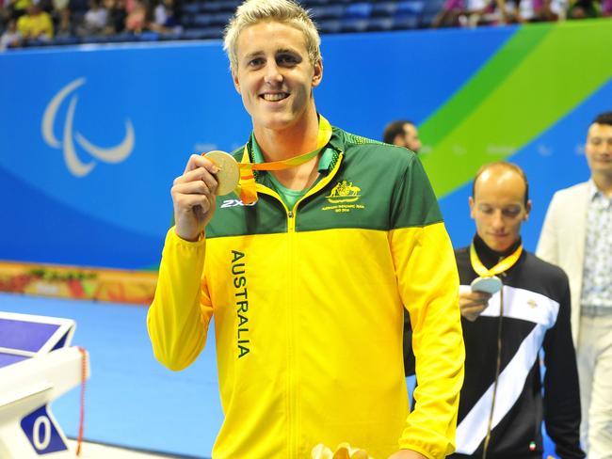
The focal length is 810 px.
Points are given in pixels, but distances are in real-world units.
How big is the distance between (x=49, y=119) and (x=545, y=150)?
6.21 meters

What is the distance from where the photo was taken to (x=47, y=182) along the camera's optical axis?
1052 cm

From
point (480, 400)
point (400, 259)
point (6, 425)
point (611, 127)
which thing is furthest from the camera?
point (611, 127)

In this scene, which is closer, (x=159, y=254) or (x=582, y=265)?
(x=582, y=265)

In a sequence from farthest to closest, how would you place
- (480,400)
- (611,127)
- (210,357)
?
(210,357) > (611,127) > (480,400)

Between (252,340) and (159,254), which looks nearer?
(252,340)

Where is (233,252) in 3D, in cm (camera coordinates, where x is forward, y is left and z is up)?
(198, 18, -6)

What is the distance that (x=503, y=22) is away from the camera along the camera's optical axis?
28.0 ft

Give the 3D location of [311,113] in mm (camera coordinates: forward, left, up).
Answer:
(2053, -13, 293)

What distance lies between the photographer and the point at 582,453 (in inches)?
111

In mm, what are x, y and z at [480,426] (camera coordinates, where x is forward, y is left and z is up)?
(2719, -583, -658)

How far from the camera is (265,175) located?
6.64ft

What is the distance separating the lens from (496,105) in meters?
7.84

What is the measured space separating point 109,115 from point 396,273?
8.57 m

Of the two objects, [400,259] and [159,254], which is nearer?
[400,259]

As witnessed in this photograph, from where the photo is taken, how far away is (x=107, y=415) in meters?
5.91

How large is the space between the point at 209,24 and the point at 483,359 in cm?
950

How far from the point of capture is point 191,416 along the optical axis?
5.89m

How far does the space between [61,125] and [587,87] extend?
6.35 meters

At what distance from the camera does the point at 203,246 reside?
1.91m

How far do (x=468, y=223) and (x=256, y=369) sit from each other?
645 centimetres

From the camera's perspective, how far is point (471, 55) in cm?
792

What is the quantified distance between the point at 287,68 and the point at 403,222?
0.46 meters
